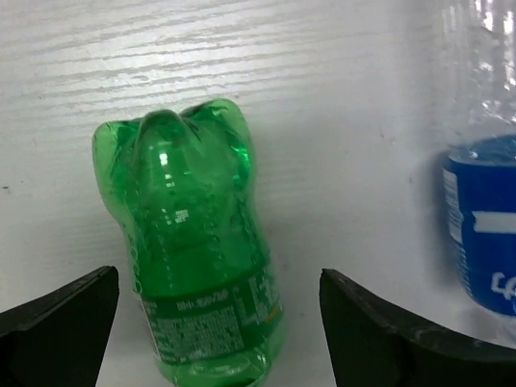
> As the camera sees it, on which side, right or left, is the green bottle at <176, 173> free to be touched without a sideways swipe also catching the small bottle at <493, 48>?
left
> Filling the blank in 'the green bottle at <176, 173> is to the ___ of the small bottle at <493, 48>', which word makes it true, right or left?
left
